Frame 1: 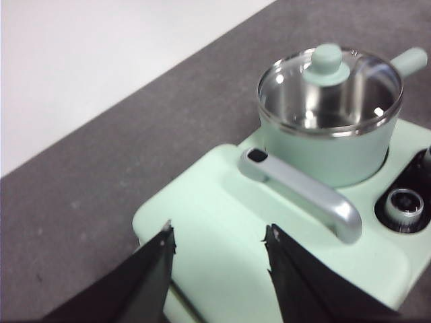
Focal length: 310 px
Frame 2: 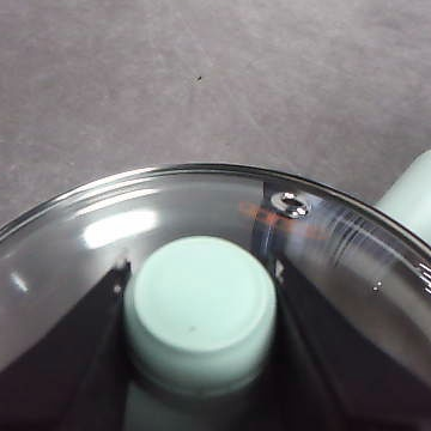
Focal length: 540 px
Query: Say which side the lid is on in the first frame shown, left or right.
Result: right
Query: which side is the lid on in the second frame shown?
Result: left
